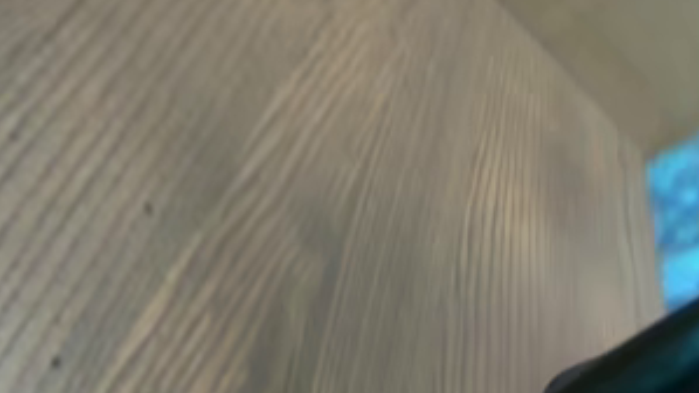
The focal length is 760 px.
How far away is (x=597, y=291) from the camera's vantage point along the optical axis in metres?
0.644

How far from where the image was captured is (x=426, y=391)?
1.392 feet

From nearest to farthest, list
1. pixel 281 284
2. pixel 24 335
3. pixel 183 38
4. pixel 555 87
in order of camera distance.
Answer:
pixel 24 335 < pixel 281 284 < pixel 183 38 < pixel 555 87

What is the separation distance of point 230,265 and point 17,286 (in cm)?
10.8

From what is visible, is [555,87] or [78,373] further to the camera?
[555,87]

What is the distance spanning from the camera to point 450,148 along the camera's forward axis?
60.1 cm

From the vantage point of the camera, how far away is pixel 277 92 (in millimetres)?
484

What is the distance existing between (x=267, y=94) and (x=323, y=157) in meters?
0.052

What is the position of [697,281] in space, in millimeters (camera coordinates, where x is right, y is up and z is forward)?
(492, -121, 1060)

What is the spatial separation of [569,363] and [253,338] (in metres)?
0.281

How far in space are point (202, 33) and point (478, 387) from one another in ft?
0.893

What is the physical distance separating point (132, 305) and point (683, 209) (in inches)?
34.52

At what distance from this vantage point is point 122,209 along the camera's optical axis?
0.351 meters

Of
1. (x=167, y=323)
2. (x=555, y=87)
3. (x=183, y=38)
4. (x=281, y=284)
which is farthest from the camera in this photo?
(x=555, y=87)

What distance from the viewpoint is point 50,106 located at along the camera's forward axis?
355mm

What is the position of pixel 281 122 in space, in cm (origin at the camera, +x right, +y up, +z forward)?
(-4.1, 4.5, 46.9)

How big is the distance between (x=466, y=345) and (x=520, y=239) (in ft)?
0.496

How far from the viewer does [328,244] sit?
0.436 m

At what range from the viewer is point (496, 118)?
2.288 feet

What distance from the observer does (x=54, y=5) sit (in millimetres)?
394

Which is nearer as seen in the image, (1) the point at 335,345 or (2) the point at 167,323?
(2) the point at 167,323

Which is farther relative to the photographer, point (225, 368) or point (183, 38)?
point (183, 38)

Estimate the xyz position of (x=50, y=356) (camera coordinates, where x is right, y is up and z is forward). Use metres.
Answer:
(-0.114, -0.061, 0.289)
